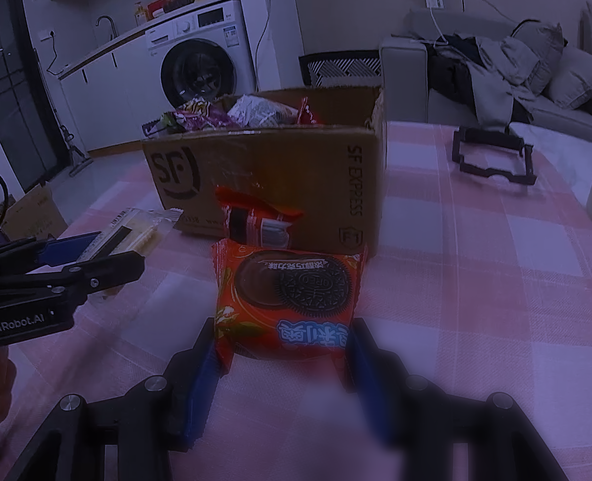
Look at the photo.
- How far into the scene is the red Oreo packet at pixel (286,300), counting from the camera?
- 4.2 inches
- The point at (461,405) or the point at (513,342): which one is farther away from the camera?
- the point at (513,342)
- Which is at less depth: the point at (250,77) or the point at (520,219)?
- the point at (520,219)
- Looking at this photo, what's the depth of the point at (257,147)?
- 8.2 inches
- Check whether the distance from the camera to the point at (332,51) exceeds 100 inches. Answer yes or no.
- no
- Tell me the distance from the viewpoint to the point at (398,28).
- 61.0 inches
